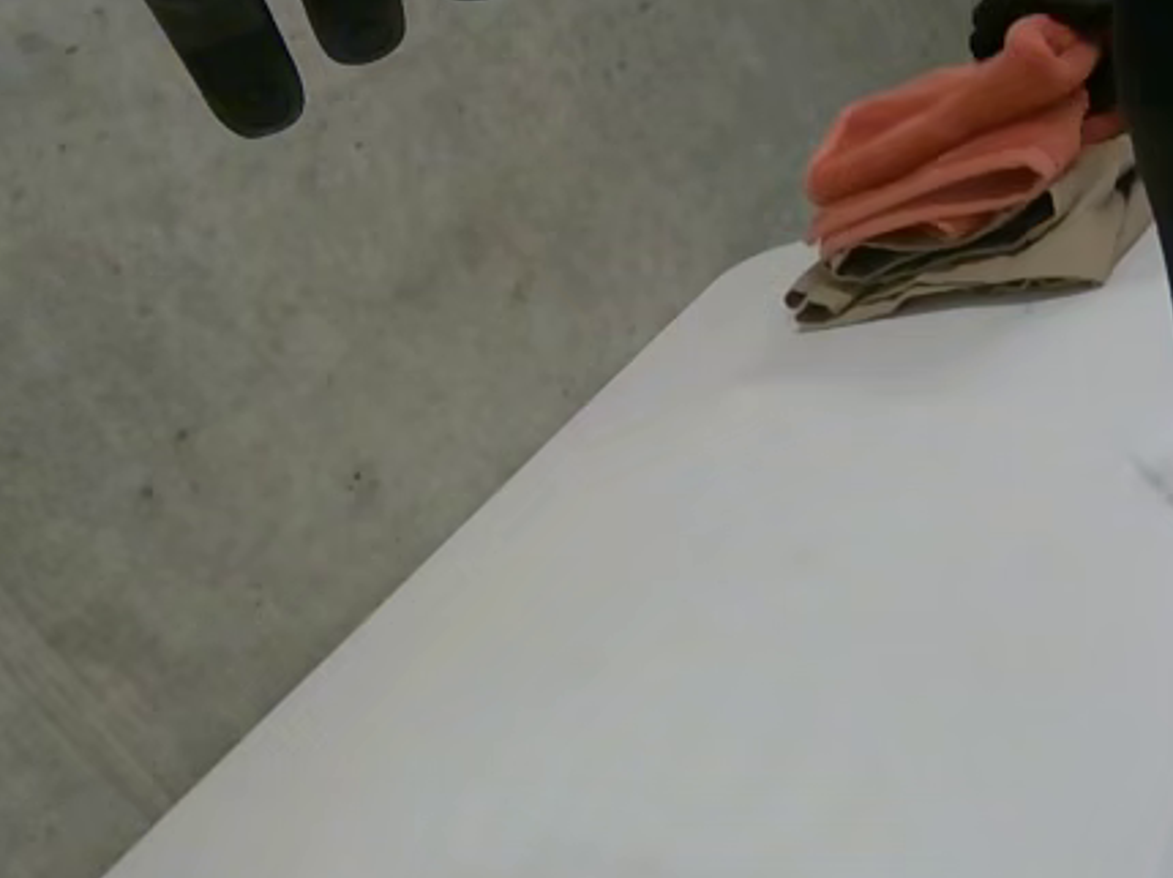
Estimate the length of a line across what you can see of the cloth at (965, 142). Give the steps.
Real size ≈ 19.2 cm
Endpoints: (813, 220), (1087, 81)
Size in the image = √((1087 - 813)² + (220 - 81)²) = 307 px
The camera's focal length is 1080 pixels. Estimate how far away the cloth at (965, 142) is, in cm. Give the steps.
Distance = focal length × real size / size in the image = 1080 × 19.2 / 307 = 67.5 cm
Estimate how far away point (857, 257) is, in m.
0.704
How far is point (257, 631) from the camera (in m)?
0.663
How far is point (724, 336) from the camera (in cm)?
83.7
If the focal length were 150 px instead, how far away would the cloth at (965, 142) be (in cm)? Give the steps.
Distance = focal length × real size / size in the image = 150 × 19.2 / 307 = 9.4 cm
